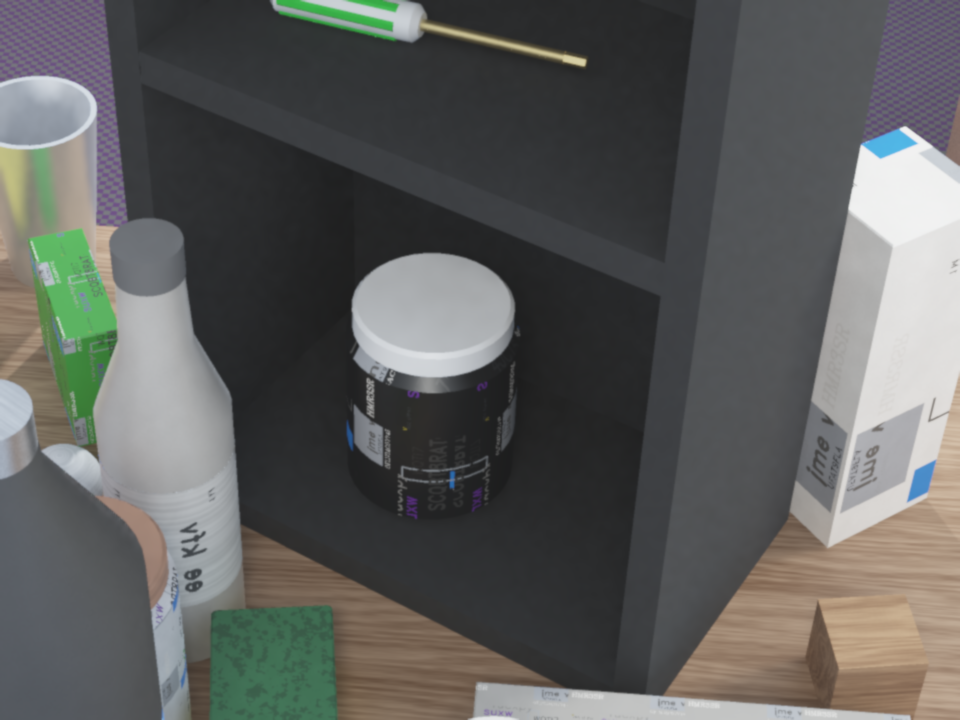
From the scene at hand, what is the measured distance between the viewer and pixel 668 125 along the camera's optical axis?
2.700 feet

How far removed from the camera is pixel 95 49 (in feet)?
8.958

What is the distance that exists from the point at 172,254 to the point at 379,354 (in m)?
0.153

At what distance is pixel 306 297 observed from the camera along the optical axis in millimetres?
1067

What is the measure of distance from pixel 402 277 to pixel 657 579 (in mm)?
204

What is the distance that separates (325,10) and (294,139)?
66 mm

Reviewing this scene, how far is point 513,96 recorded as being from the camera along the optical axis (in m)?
0.835

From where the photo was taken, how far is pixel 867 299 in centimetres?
91.5

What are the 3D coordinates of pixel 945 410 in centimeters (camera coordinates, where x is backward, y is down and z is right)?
(-100.1, 2.5, 23.2)

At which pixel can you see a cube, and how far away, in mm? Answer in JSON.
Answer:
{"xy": [866, 655], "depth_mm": 911}

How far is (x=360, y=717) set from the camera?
0.928 metres

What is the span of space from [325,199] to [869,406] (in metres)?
0.299

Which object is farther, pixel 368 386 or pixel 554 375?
pixel 554 375

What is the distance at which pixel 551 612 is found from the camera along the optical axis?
95.8cm

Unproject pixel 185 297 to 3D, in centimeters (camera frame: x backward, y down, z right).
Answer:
(-83.2, -2.6, -12.2)

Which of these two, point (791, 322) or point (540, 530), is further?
point (540, 530)

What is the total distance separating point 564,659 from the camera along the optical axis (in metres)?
0.936

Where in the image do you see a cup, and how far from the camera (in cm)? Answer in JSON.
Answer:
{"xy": [48, 171], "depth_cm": 108.3}
